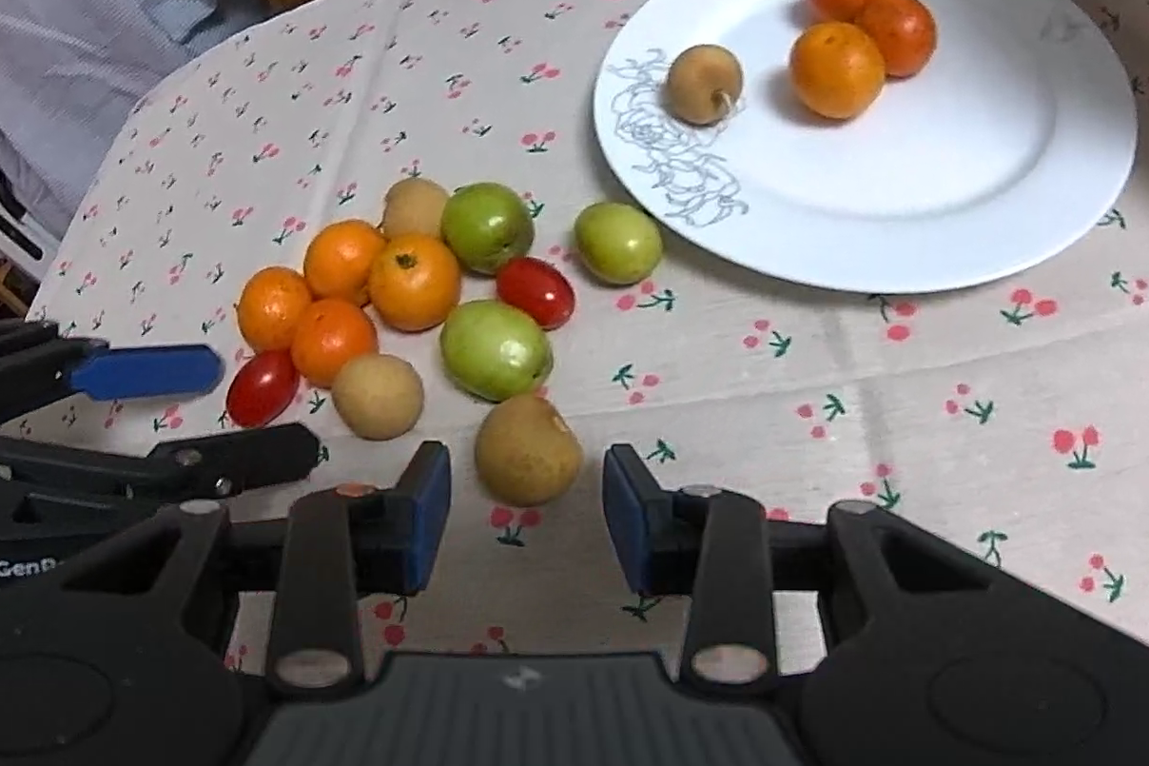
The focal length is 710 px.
- If the white plate near (982, 166) were knocked straight sideways toward the closer of the photo's left and right edges, which edge would it head for, right or left?
- right
- Gust hitting the white plate near (982, 166) on its outward-facing side: would it move left or right in the photo?
- left
